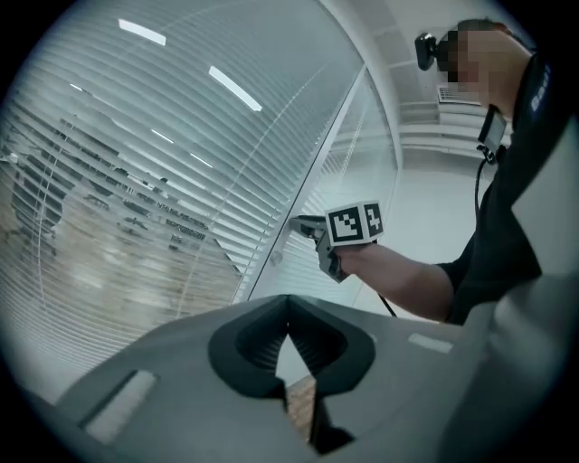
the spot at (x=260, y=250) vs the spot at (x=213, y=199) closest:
The spot at (x=213, y=199)
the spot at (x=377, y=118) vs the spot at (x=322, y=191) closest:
The spot at (x=322, y=191)
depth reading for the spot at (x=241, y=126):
249mm
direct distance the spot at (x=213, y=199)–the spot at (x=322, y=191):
324mm
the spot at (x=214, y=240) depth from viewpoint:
276mm
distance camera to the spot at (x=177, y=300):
235mm
